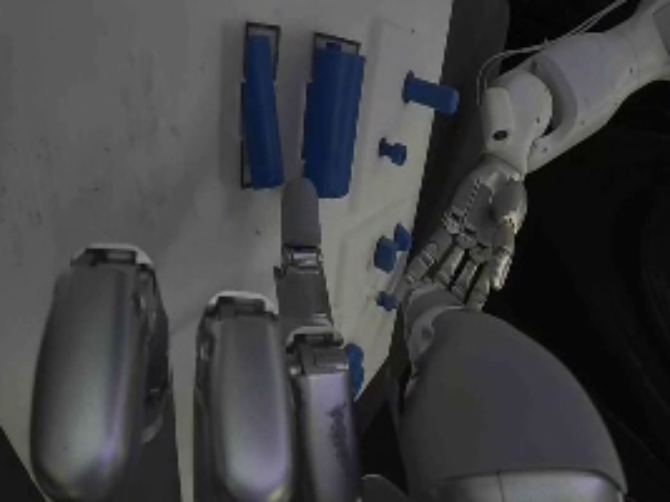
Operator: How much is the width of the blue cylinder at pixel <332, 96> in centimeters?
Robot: The estimated width of the blue cylinder at pixel <332, 96> is 2.6 cm.
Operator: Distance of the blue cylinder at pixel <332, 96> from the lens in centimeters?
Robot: The image puts the blue cylinder at pixel <332, 96> at a depth of 15.2 cm.
